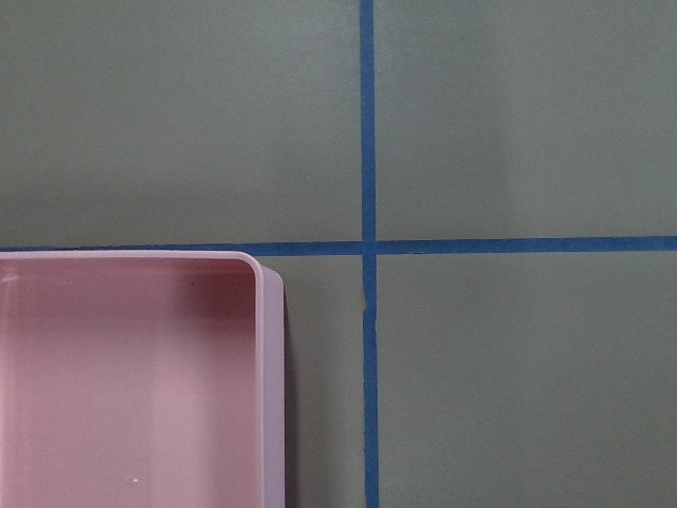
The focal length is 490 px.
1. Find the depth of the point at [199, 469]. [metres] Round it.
About 0.36 m
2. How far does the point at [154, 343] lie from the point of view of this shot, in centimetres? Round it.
About 37 cm
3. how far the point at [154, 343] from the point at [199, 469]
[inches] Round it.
About 4 in
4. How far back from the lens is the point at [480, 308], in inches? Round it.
About 14 in
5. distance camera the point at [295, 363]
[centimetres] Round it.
About 36 cm
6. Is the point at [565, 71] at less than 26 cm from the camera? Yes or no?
No
